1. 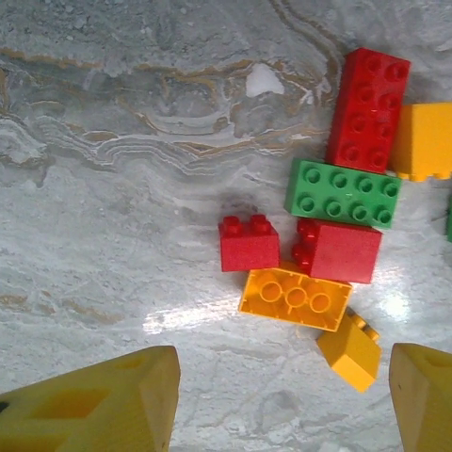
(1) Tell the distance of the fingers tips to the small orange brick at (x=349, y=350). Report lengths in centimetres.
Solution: About 14.8 cm
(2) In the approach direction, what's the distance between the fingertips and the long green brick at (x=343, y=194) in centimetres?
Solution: About 13.2 cm
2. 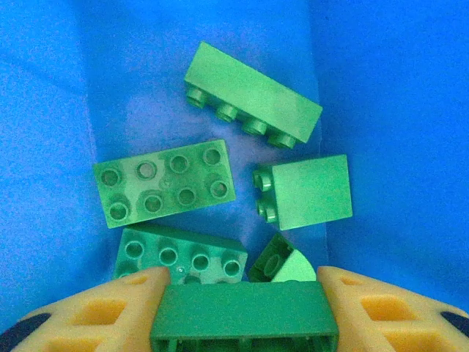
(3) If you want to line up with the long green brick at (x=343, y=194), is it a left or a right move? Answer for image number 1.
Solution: Right
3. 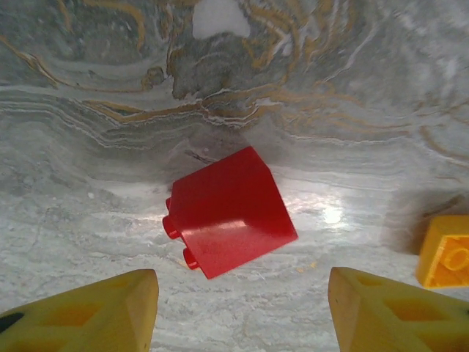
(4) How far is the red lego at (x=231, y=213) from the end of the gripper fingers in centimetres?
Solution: About 2.4 cm
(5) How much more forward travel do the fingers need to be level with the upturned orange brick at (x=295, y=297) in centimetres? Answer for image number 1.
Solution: About 11.7 cm
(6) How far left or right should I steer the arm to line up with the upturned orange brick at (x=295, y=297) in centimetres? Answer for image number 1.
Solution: 0.8 cm to the right
